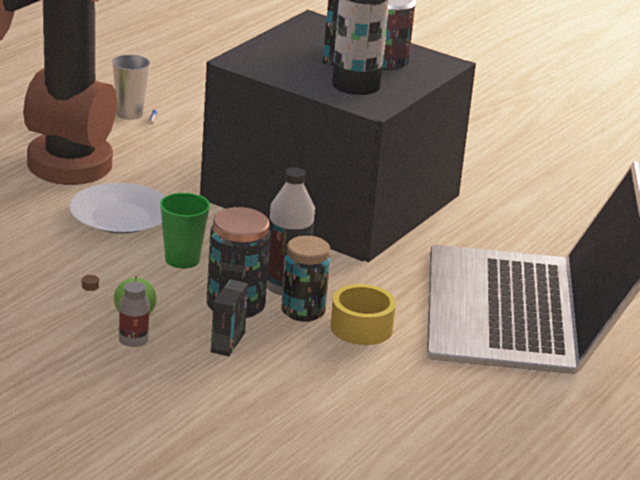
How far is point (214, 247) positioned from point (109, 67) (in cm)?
88.7

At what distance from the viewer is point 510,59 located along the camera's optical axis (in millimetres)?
3623

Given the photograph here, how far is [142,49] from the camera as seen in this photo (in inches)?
138.94

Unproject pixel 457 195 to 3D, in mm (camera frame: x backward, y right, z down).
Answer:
(-3094, 231, -75)

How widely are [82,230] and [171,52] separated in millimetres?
721

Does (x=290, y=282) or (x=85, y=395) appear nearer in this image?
(x=85, y=395)

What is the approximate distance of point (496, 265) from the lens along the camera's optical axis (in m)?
2.88

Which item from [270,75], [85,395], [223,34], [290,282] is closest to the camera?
[85,395]

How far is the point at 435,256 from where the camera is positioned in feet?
9.48

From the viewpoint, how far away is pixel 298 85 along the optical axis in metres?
2.85

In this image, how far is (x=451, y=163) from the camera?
3.03 meters

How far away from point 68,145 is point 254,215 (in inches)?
18.87

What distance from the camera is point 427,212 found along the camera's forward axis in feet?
9.88

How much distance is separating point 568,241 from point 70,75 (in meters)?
0.85

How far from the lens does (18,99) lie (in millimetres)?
3296

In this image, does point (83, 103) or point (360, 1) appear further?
point (83, 103)

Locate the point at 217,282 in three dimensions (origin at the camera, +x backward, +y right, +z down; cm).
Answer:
(-267.9, -14.9, 6.2)
